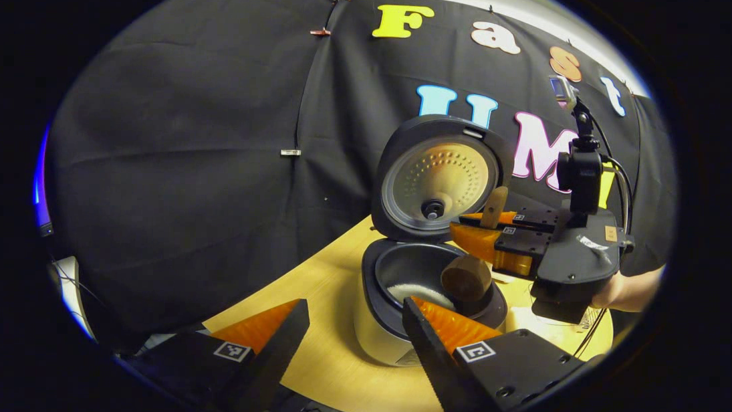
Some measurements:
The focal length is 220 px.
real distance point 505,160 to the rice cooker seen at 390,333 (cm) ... 31.7
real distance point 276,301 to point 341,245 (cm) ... 29.7
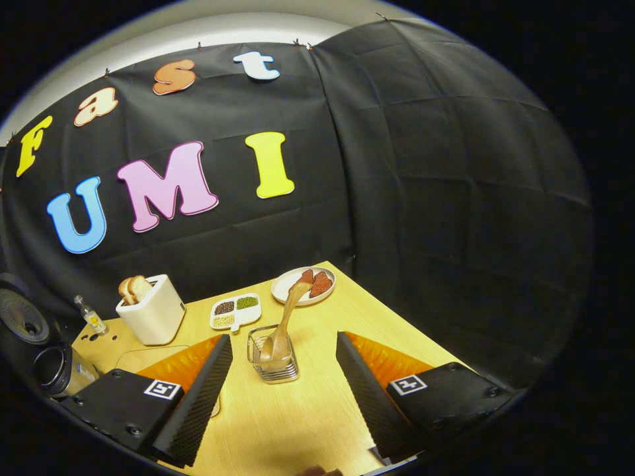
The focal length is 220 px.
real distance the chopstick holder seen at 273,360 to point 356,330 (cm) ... 21.9
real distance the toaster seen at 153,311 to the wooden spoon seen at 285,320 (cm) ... 37.6
